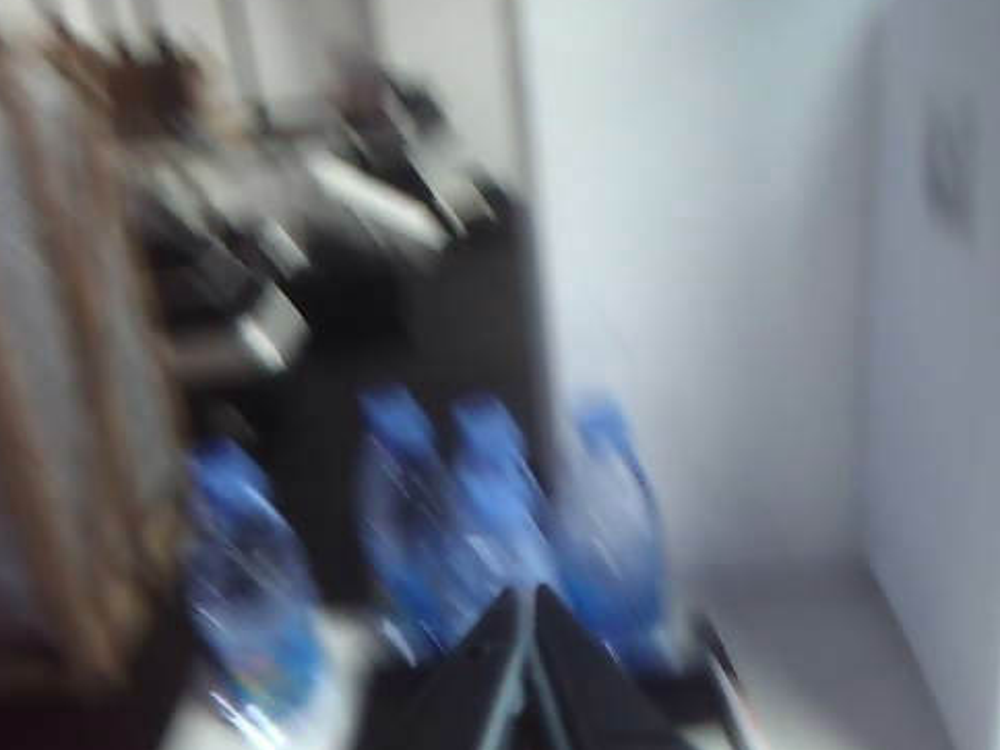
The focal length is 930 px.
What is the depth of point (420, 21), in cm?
362.2
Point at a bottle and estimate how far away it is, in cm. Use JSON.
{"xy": [610, 525], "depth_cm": 57.7}
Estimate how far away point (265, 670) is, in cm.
60.6
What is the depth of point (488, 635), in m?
0.088
